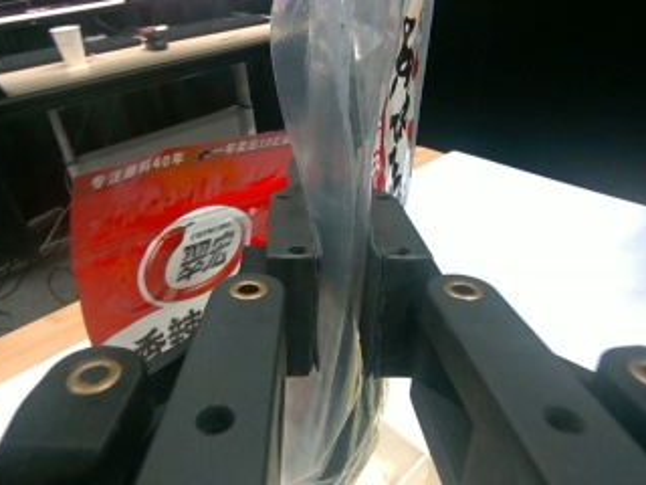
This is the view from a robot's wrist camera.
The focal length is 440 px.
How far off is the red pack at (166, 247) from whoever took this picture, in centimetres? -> Roughly 24.7 cm.
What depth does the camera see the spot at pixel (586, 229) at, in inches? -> Roughly 21.2 in.
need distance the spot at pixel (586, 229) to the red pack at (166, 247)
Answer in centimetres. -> Roughly 49.8 cm.
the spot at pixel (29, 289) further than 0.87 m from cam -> Yes.
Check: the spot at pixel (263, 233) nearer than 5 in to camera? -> No.
